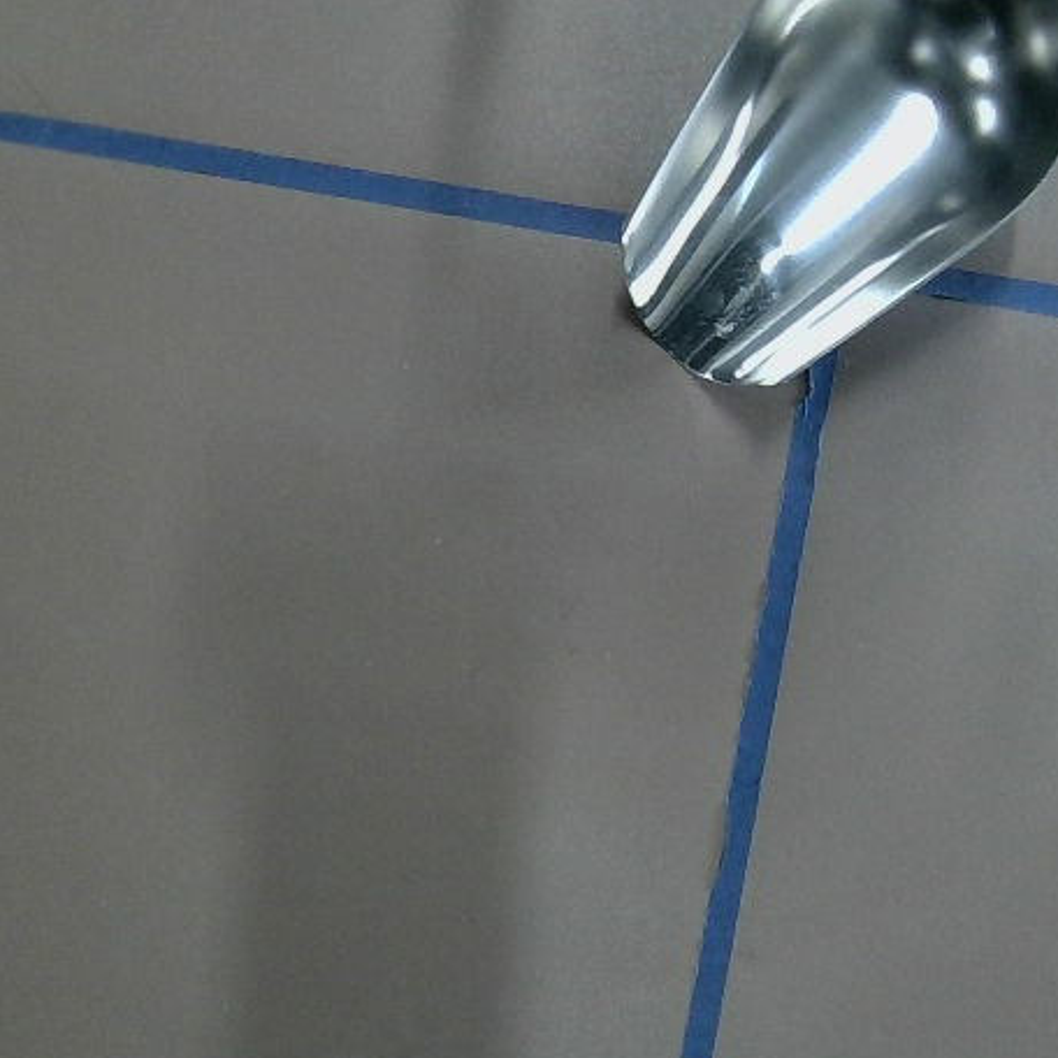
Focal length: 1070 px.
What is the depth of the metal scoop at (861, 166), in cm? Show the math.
Real span ≈ 9.5 cm
Opposite edges: (712, 74), (981, 240)
Span in the image = √((981 − 712)² + (240 − 74)²) = 316 px
Distance from the camera = focal length × real span / span in the image = 1070 × 9.5 / 316 = 32.2 cm
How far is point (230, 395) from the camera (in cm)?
35.7
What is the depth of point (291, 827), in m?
0.36
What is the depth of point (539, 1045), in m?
0.35
